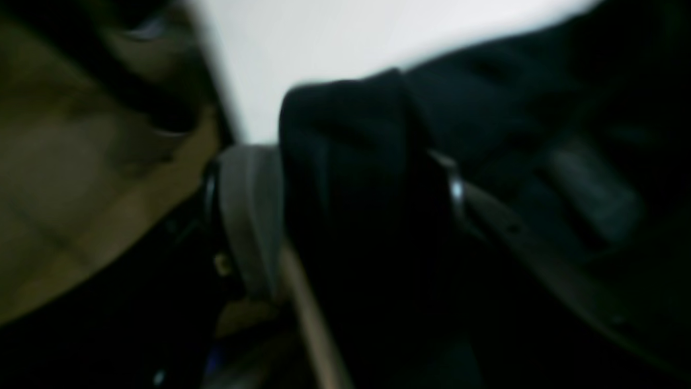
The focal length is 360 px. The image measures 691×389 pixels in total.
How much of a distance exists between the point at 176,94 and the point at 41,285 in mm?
619

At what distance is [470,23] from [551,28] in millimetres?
39

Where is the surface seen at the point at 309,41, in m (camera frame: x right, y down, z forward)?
(-0.019, -0.081, 0.193)

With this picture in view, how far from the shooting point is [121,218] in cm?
96.1

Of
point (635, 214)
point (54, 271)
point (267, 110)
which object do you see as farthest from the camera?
point (54, 271)

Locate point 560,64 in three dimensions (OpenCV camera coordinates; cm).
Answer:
(9.4, -5.7, 16.0)

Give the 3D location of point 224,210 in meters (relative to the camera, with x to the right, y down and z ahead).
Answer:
(-0.028, 0.004, 0.085)

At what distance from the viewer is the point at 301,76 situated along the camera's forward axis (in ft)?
0.621

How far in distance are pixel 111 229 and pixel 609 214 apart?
1.096 metres

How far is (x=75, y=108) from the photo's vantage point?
103.1 cm

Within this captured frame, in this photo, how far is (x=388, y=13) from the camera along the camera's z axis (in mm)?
193

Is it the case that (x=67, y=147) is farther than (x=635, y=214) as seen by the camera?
Yes

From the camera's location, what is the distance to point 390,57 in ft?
0.615

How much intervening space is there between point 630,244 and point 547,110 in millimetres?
61

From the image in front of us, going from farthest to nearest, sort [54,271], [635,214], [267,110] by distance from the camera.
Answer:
1. [54,271]
2. [267,110]
3. [635,214]

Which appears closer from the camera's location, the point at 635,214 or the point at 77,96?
the point at 635,214

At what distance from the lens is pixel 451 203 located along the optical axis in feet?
0.284

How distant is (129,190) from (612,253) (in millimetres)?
1076

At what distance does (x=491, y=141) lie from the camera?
0.483ft

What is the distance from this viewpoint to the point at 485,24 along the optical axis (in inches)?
7.36

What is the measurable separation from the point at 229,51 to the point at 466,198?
0.531 feet

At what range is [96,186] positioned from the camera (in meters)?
0.984

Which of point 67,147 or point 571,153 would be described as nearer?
point 571,153
